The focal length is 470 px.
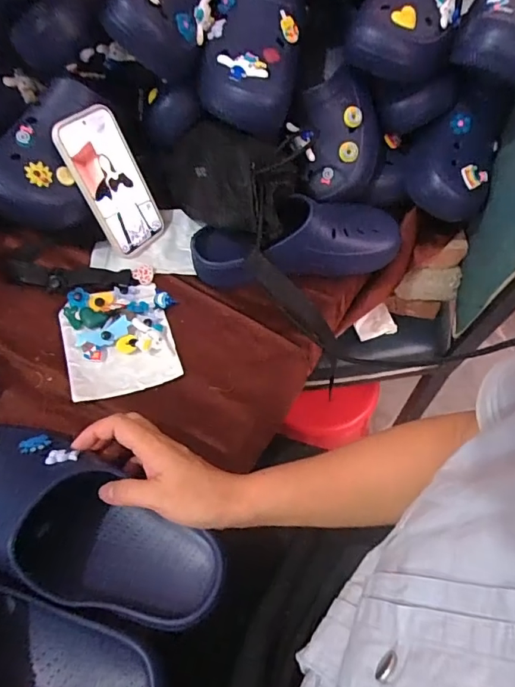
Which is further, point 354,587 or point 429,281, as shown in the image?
point 429,281

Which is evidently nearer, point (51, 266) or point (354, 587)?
point (354, 587)

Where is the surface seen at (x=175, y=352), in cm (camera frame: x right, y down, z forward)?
(-9.2, 1.0, 52.5)

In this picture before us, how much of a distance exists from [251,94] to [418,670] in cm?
52.9

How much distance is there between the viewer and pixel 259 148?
55.1 centimetres

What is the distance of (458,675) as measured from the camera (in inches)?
8.00

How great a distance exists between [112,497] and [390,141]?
1.923ft

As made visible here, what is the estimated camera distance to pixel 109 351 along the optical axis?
0.529 metres

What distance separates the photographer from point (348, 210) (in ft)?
1.984

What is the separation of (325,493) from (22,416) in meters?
0.316

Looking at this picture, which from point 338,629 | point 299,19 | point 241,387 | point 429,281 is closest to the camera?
point 338,629

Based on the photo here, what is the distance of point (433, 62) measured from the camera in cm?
53.4

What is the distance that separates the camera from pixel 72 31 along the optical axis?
0.491 m

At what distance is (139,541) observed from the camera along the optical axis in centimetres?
40.8

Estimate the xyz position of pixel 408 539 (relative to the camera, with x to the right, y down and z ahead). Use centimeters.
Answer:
(8.8, 11.5, 27.5)

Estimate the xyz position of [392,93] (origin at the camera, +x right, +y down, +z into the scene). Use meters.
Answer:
(0.164, -0.303, 0.569)

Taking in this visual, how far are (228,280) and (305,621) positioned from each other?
0.376 meters

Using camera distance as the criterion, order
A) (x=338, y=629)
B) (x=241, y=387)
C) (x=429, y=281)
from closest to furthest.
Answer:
1. (x=338, y=629)
2. (x=241, y=387)
3. (x=429, y=281)

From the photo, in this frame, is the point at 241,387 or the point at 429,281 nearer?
the point at 241,387

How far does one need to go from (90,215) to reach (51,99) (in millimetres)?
129

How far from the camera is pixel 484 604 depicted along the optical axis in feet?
0.699

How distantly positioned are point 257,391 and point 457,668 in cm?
33.3

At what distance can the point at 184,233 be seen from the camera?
644 millimetres
